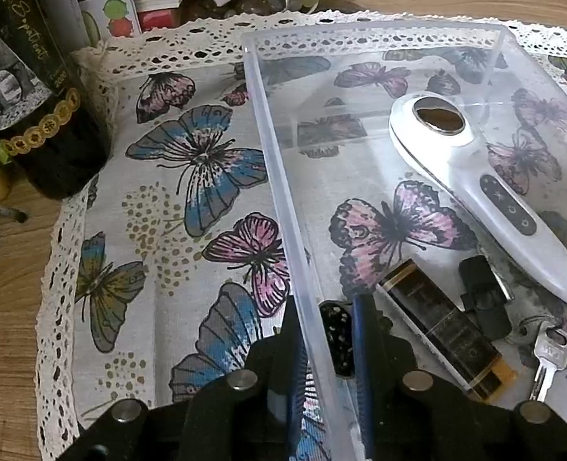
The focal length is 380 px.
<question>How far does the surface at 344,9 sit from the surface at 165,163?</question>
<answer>The distance is about 9.8 inches.</answer>
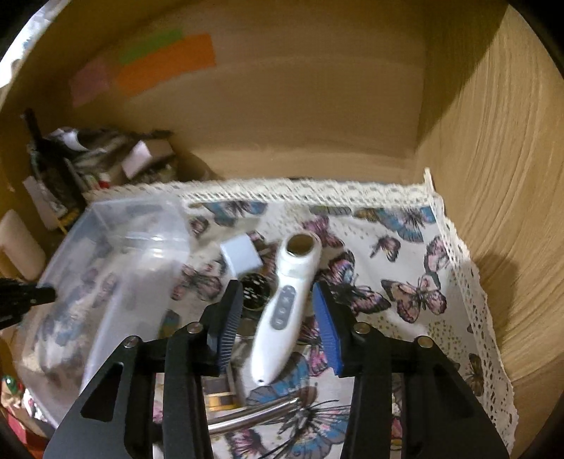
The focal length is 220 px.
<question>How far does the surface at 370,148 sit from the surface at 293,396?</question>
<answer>The distance is about 13.7 inches.</answer>
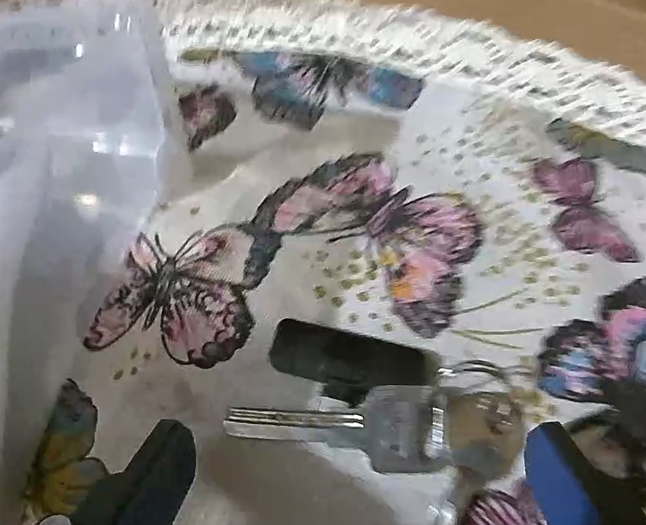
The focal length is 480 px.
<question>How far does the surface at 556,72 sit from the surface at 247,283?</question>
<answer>The distance is about 6.5 inches.</answer>
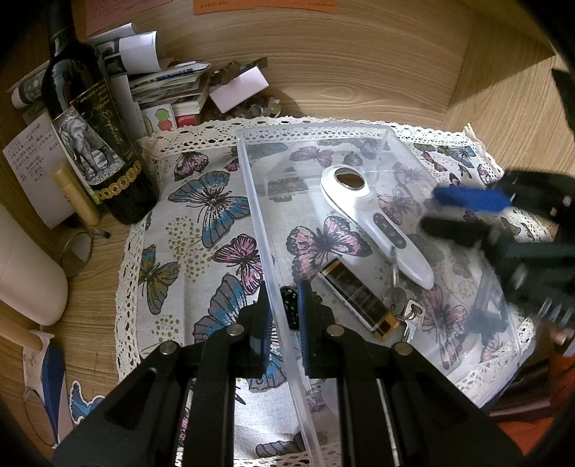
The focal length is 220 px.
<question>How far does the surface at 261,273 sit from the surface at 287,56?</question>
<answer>The distance is about 12.4 inches.</answer>
